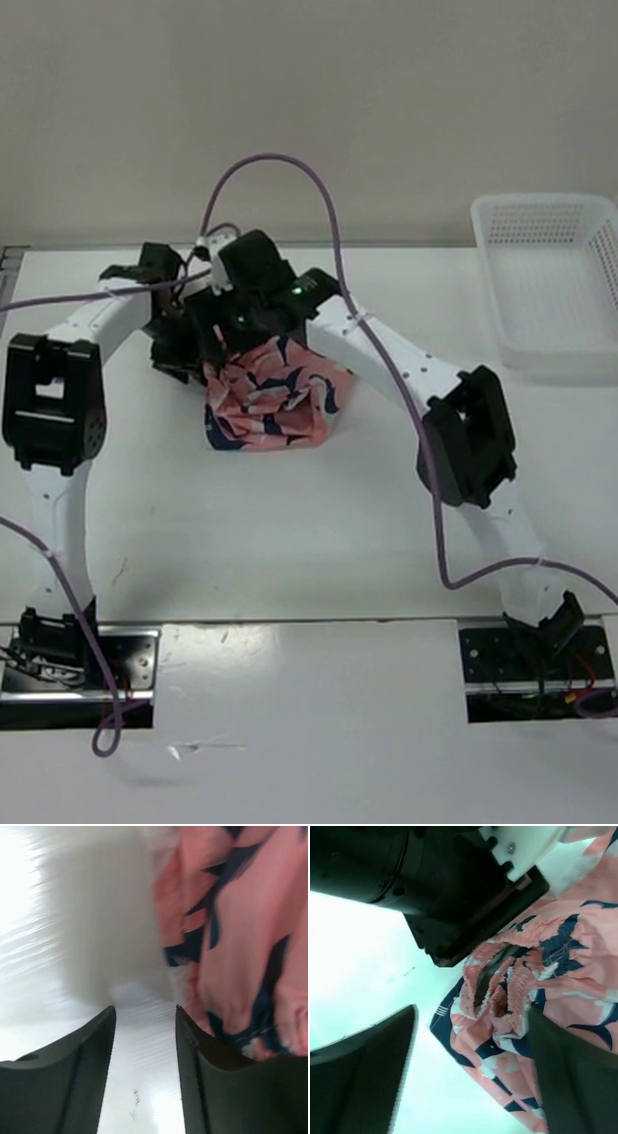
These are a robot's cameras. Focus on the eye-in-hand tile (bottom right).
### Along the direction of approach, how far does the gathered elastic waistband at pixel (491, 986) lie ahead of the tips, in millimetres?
about 72 mm

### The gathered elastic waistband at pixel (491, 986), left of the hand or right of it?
right

